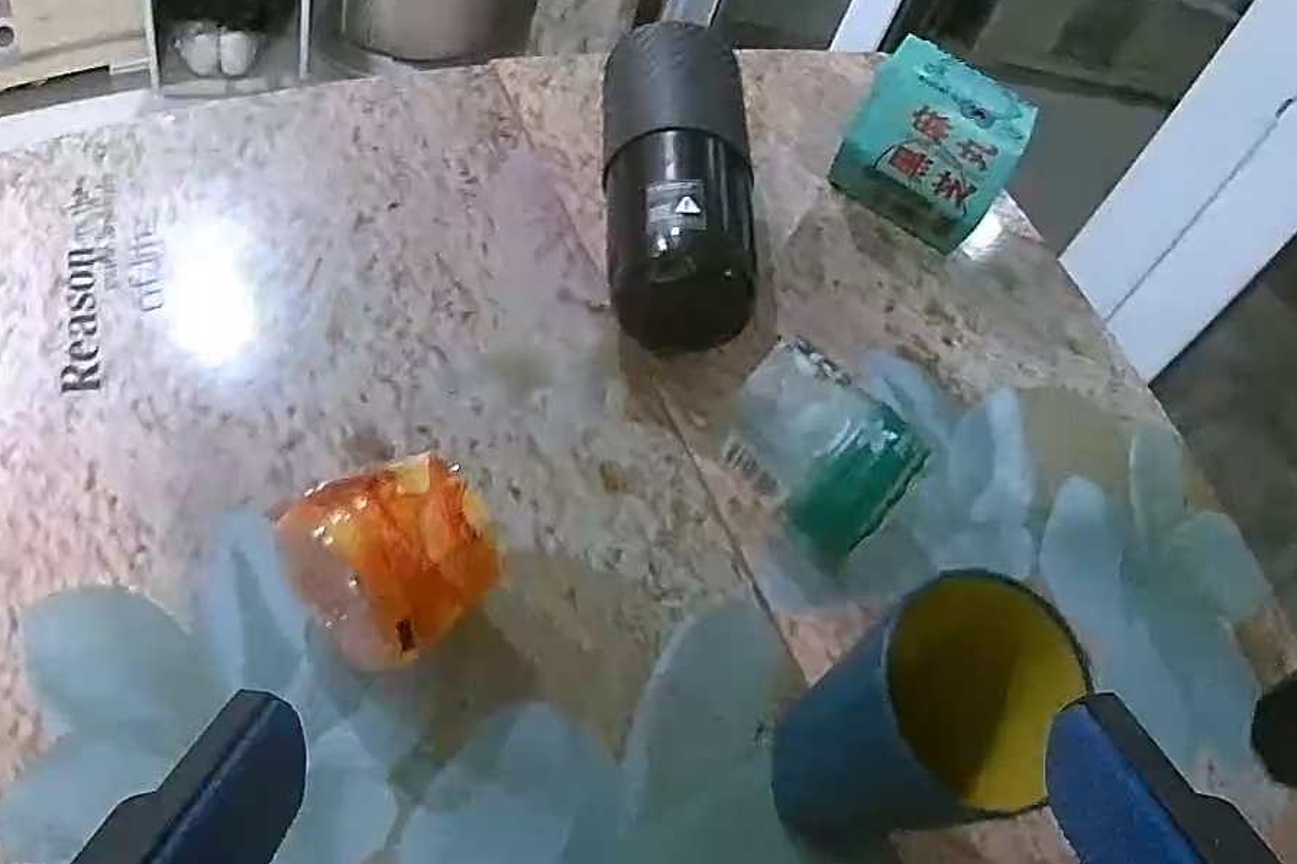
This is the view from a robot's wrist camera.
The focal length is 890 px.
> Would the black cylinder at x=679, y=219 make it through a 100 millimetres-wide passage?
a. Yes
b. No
a. Yes
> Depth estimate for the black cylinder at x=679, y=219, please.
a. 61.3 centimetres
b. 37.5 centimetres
b. 37.5 centimetres
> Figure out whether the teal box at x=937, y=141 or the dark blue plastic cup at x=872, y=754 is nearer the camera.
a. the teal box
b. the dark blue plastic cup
b. the dark blue plastic cup
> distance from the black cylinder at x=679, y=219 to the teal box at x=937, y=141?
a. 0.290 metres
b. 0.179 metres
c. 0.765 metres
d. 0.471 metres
b. 0.179 metres
